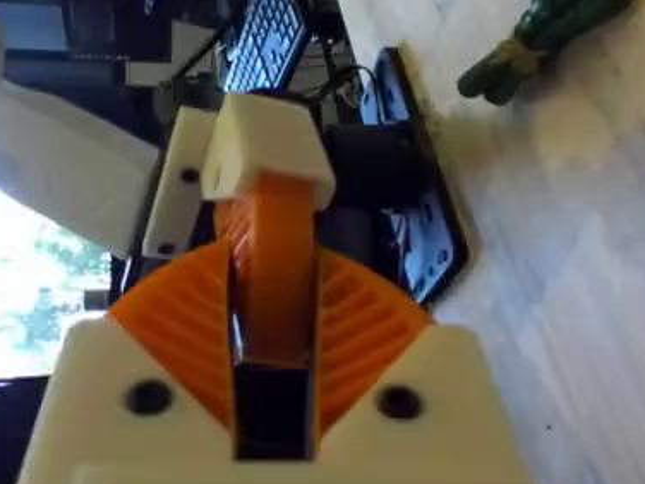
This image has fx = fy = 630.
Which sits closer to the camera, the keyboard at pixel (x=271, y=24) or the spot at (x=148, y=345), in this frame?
spot at (x=148, y=345)
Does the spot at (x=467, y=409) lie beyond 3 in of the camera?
Yes
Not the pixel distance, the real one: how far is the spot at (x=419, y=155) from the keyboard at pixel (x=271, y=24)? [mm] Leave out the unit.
486
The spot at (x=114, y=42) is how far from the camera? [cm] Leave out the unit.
206.1
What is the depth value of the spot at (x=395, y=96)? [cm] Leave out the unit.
48.4
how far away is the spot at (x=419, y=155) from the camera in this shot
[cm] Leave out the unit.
44.5
